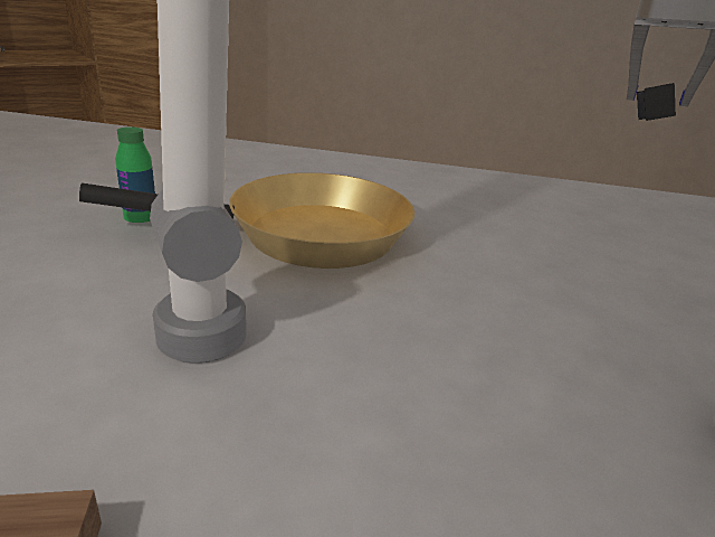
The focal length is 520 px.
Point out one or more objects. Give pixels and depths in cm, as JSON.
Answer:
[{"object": "pan", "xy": [302, 216], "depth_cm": 73.6}, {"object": "bottle", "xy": [134, 169], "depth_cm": 64.8}, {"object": "plug", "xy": [656, 102], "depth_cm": 60.8}]

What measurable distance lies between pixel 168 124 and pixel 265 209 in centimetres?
36.4

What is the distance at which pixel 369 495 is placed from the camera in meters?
0.347

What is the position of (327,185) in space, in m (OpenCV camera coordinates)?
(-0.045, -0.125, 0.780)

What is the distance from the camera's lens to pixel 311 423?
399 mm

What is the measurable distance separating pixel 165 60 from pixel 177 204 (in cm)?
10.1

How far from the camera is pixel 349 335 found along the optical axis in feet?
1.652

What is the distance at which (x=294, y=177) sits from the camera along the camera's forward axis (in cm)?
76.9

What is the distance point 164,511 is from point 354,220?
1.585 ft

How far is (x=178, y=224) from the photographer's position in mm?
384

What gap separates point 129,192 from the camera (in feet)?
1.967

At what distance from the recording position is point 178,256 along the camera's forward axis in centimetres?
39.6

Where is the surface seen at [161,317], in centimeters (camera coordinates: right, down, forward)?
(-16.8, 4.2, 44.3)

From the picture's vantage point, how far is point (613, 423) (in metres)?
0.429

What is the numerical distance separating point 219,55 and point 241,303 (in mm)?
214
